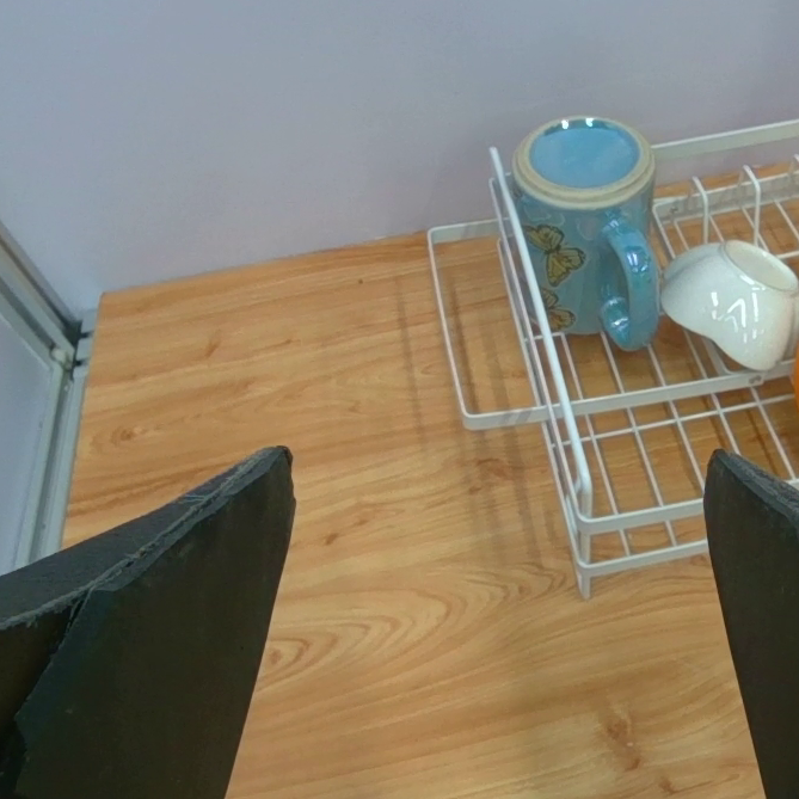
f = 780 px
[request] If a wipe transition reveals the image starting from the left edge, is the gripper revealed before or after the blue mug?
[reply] before
[request] Which direction in the camera image, left or right, would you advise sending the gripper so it ends up nearer the blue mug?
[reply] right
[request] A puck slides from the small white bowl located at (732, 295) horizontally toward the left border of the image. Will it go over the image's central vertical line?
[reply] yes
